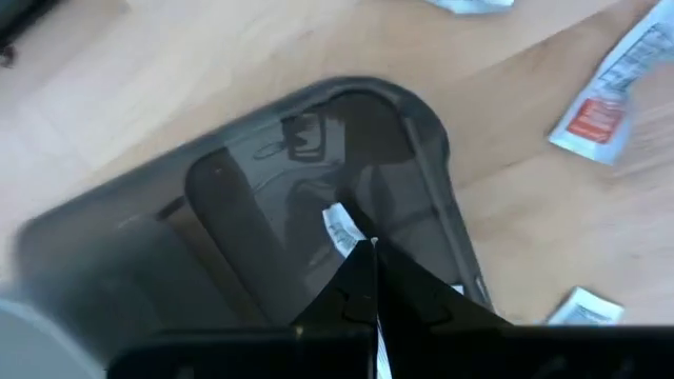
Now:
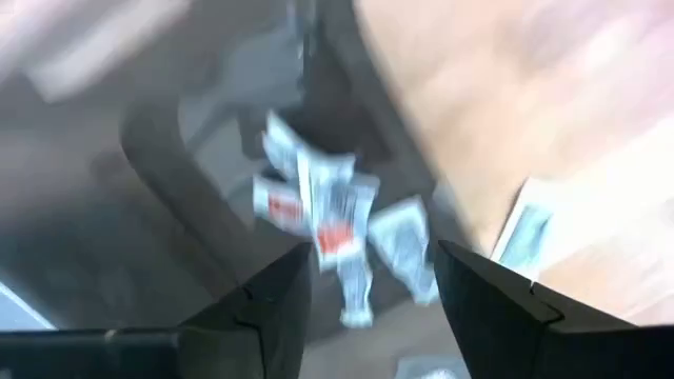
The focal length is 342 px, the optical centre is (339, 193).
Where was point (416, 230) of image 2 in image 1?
hidden
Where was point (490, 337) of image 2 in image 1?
on the gripper
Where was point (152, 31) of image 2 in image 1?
[229, 88]
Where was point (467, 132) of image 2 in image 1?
[523, 228]
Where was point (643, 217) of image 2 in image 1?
out of view
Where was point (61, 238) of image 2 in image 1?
[121, 250]
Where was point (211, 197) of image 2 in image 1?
[259, 241]
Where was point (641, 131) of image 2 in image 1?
out of view
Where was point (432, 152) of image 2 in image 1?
[483, 240]
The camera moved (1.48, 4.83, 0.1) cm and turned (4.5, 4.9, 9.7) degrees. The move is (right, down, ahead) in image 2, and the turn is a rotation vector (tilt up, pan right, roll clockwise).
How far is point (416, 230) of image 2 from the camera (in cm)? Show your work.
Match in image 1: hidden, so can't triangulate
Depth ~ 19.3 cm
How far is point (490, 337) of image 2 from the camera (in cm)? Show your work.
Match in image 1: it moves with the camera, so can't triangulate
Depth ~ 7.4 cm
